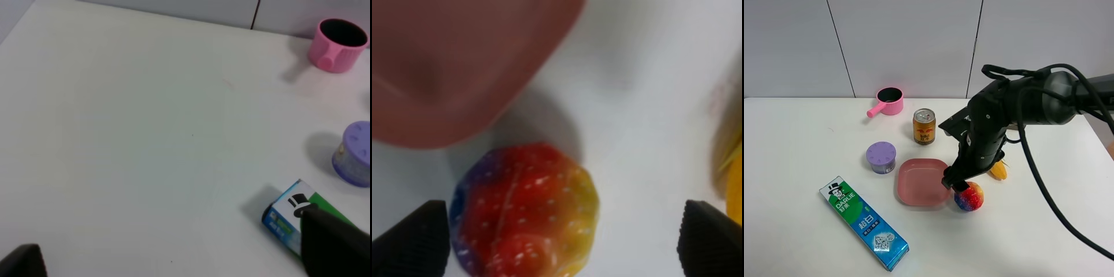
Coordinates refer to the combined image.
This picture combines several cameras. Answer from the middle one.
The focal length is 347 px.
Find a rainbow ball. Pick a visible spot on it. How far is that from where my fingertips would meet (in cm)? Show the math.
Where the fingertips would meet: at (569, 230), depth ≈ 12.0 cm
Rainbow ball: at (523, 211), depth ≈ 12.8 cm
Ahead = object depth − fingertip depth = 12.8 − 12.0 = 0.8 cm
Right of the fingertips ≈ -1.6 cm
Down from the fingertips ≈ -0.5 cm
Straight-line distance = √(ahead² + right² + down²) = √(0.8² + (-1.6)² + (-0.5)²) = 1.9 cm
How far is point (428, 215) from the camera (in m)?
0.105
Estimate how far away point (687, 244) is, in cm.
11.7
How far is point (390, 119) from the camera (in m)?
0.154
